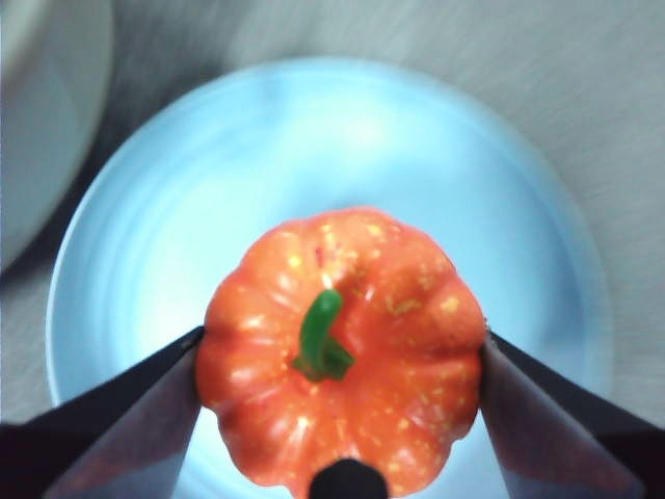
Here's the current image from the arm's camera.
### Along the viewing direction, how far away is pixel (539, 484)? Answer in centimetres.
about 9.5 centimetres

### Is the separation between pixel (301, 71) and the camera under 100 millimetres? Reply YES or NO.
NO

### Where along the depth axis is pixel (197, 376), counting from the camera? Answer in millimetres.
about 112 millimetres

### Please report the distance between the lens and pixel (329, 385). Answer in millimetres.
about 105 millimetres

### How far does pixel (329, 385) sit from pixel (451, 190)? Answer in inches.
about 5.1 inches

